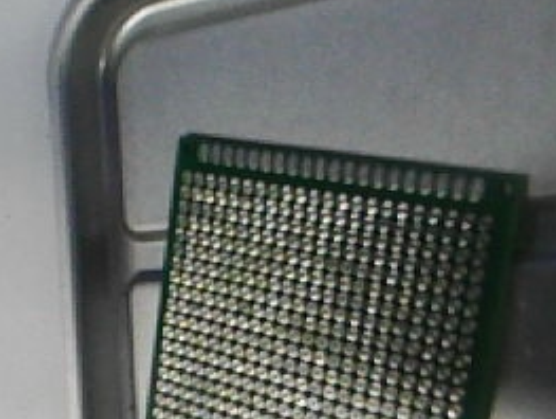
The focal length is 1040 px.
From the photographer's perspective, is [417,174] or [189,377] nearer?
[417,174]

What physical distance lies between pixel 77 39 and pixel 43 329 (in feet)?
0.193

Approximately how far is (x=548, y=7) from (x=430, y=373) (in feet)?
0.178

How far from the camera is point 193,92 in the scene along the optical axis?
184mm

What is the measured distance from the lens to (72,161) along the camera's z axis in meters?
0.191

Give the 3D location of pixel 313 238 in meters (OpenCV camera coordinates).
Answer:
(0.006, 0.005, 0.169)

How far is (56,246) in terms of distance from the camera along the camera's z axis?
0.204 metres

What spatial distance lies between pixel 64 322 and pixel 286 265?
0.152 feet

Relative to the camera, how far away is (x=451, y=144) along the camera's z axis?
0.160 meters

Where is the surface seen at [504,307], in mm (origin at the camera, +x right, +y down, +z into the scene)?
(32, 14, 155)

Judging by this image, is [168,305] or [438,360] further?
[168,305]

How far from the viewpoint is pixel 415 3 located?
163 mm

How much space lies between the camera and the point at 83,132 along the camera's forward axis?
192 millimetres

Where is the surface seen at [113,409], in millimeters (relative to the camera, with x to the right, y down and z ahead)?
(-31, 37, 192)

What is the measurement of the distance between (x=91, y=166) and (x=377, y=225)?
0.058m

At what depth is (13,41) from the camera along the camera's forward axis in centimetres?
21.0

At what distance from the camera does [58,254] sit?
20.4 centimetres

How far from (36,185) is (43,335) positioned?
31mm

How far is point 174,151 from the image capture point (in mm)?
186

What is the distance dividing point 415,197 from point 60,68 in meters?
0.071

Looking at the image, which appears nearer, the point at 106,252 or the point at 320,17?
the point at 320,17
